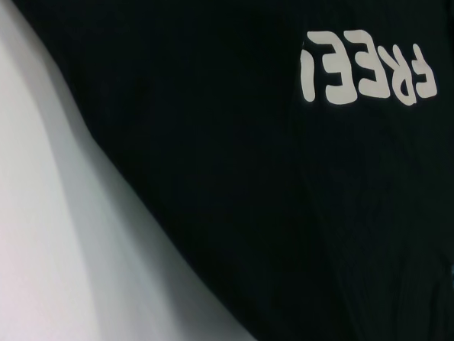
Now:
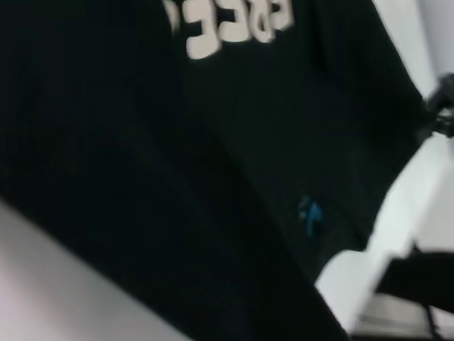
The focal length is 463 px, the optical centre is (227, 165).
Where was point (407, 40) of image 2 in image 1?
out of view
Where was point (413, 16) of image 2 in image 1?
out of view
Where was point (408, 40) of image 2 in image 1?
out of view
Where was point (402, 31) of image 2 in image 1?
out of view
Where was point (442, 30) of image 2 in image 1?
out of view
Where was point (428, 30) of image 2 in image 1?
out of view
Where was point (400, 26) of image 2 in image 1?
out of view
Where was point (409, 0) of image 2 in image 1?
out of view
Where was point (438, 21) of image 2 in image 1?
out of view
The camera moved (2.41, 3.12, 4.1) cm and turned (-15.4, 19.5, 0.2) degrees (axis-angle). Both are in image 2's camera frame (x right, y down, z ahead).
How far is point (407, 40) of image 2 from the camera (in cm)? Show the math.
Same point in image 1: out of view, so can't triangulate
Depth: about 70.9 cm
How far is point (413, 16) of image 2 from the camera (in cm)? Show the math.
Same point in image 1: out of view, so can't triangulate
Depth: about 76.5 cm
